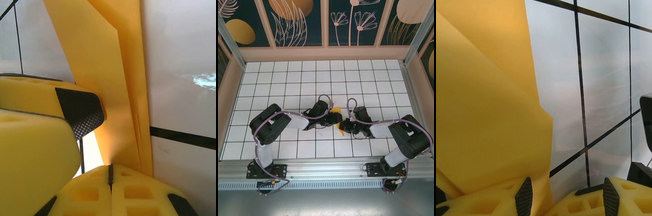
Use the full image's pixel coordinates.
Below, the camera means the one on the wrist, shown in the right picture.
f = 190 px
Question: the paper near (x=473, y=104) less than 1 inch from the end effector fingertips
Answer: no

